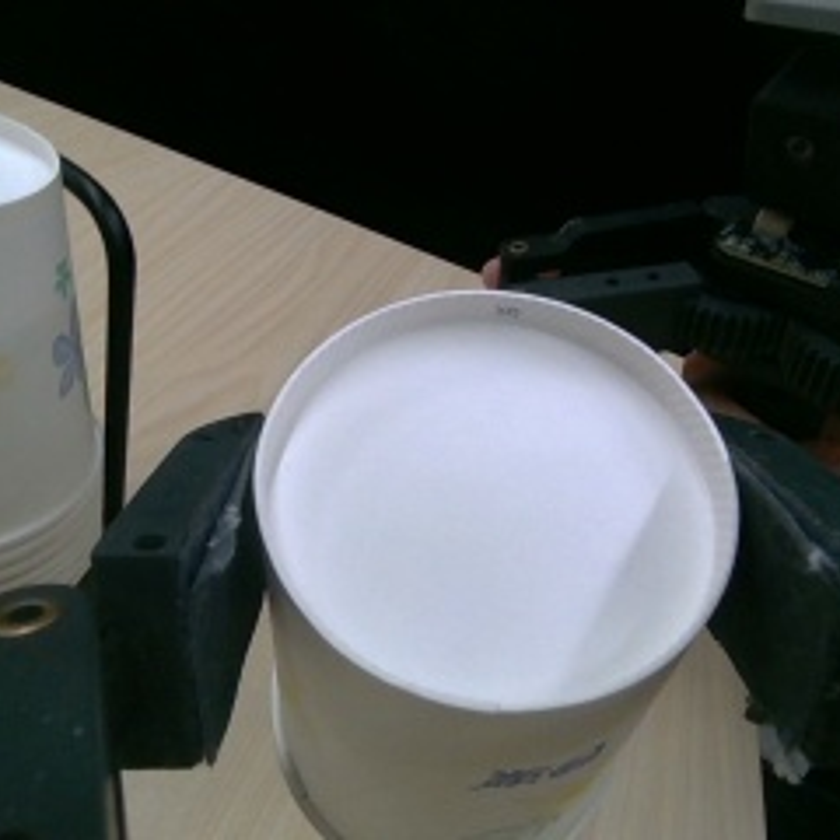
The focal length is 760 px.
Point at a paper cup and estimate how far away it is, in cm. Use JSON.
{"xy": [498, 495], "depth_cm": 8.5}
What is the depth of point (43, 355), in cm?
16.4
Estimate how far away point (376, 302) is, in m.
0.44
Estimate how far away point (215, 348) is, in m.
0.36
